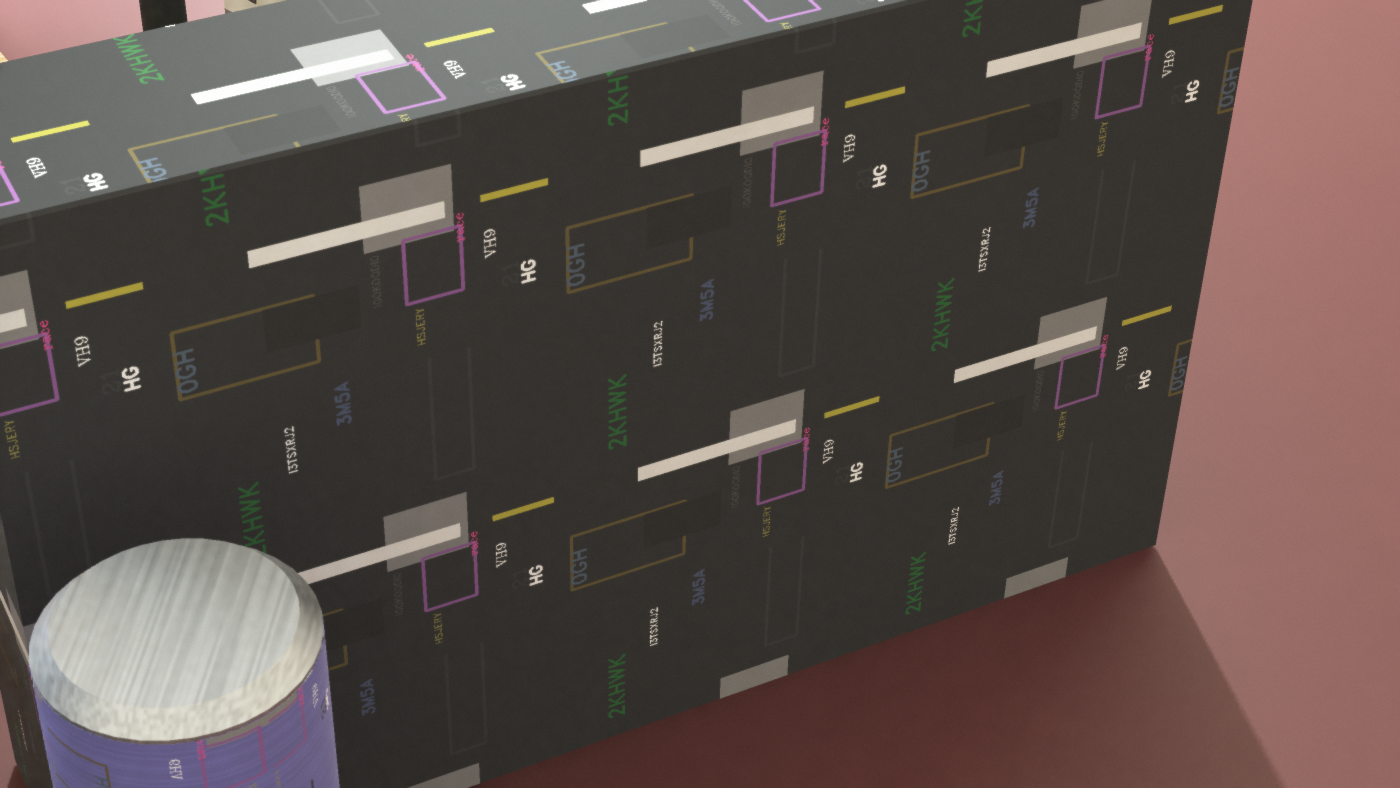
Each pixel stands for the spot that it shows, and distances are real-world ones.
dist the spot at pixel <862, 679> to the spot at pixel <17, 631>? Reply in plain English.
The segment joining the spot at pixel <862, 679> and the spot at pixel <17, 631> has a length of 21.8 cm.
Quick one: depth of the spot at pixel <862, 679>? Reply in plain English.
The depth at the spot at pixel <862, 679> is 63.5 cm.
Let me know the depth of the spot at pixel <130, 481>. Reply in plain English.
The spot at pixel <130, 481> appears at a camera distance of 50.1 cm.
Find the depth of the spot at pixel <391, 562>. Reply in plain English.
From the lens, the spot at pixel <391, 562> is about 54.7 cm away.
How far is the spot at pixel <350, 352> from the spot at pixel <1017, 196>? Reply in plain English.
The direct distance between the spot at pixel <350, 352> and the spot at pixel <1017, 196> works out to 16.3 cm.
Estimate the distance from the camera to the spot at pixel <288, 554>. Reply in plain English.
The distance between the lens and the spot at pixel <288, 554> is 53.2 cm.
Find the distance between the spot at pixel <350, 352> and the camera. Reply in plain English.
The spot at pixel <350, 352> appears at a camera distance of 50.9 cm.
